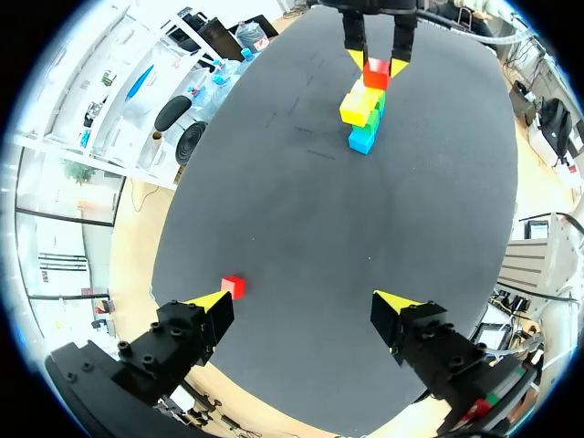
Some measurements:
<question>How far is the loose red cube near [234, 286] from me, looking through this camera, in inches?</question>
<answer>That's 11.3 inches.</answer>
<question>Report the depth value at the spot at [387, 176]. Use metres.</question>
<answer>It's roughly 0.260 metres from the lens.</answer>
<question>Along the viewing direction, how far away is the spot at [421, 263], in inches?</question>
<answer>About 9.2 inches.</answer>
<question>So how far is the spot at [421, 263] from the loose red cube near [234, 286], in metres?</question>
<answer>0.290 metres</answer>
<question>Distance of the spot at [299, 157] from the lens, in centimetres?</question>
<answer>I'd say 30.6 centimetres.</answer>
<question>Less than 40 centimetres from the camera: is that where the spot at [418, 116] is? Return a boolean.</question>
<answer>true</answer>
